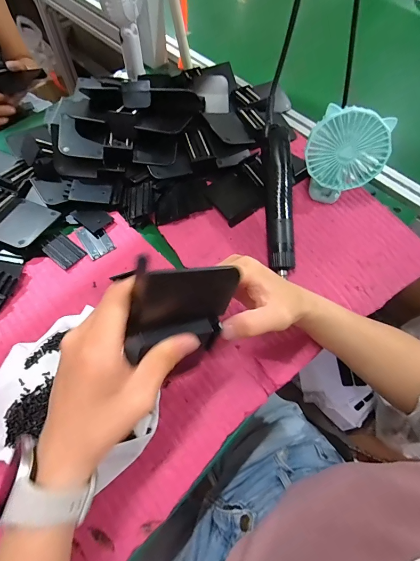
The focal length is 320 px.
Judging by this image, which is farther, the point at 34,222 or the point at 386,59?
the point at 386,59

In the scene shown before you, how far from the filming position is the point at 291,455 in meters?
0.46

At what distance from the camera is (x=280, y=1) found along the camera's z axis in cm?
115.5

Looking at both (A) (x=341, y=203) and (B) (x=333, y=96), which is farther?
(B) (x=333, y=96)

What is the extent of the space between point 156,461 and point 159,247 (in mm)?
253

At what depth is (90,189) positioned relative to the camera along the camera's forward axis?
452 millimetres

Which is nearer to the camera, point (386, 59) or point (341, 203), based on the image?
point (341, 203)

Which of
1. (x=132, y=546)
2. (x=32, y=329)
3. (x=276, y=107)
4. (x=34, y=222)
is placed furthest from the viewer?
(x=276, y=107)

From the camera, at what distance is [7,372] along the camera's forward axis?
0.35 meters

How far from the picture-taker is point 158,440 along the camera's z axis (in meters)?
0.33

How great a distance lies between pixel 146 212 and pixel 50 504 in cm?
32.9

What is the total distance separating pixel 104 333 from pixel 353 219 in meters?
0.41

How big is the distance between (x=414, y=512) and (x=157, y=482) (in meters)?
0.21

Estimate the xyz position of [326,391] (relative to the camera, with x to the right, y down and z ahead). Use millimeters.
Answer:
(343, 323, 974)

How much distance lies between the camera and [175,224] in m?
0.45

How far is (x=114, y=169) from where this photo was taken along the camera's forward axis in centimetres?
46.9

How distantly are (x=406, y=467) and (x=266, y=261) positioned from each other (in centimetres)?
25.1

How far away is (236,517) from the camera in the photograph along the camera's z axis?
1.379ft

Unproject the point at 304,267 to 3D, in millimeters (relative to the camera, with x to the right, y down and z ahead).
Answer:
(124, -17, 427)

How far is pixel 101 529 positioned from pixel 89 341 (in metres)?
0.22

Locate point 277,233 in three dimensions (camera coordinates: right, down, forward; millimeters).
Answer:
(86, -61, 409)

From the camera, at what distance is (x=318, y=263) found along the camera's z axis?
430 millimetres

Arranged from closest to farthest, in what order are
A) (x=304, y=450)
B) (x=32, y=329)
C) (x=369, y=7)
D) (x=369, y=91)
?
1. (x=32, y=329)
2. (x=304, y=450)
3. (x=369, y=7)
4. (x=369, y=91)
